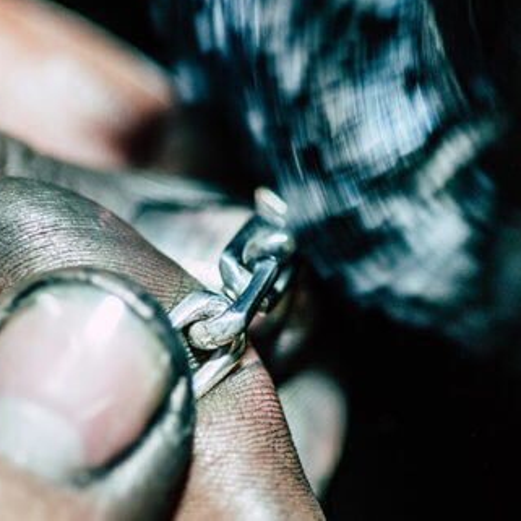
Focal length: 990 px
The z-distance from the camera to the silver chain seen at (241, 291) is 8 centimeters.
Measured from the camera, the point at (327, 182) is 9 centimeters away.
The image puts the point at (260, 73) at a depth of 9 centimeters.
